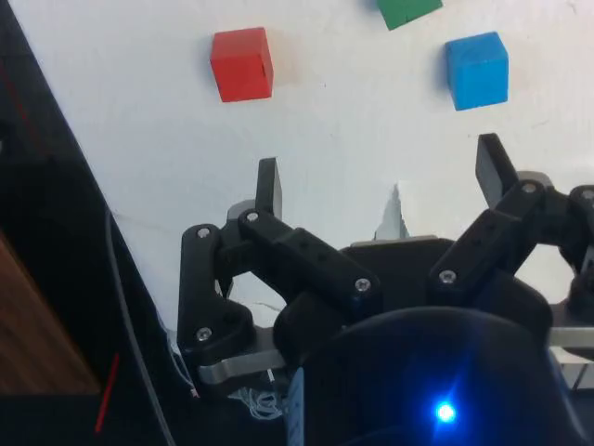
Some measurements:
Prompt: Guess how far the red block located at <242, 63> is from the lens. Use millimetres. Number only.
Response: 530

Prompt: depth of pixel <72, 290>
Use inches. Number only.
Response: 54.5

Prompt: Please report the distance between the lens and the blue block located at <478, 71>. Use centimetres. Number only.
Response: 52.7

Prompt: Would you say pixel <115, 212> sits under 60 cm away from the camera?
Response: nope

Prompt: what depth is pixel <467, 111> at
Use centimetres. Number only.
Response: 61.8

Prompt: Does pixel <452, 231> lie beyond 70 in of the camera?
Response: nope

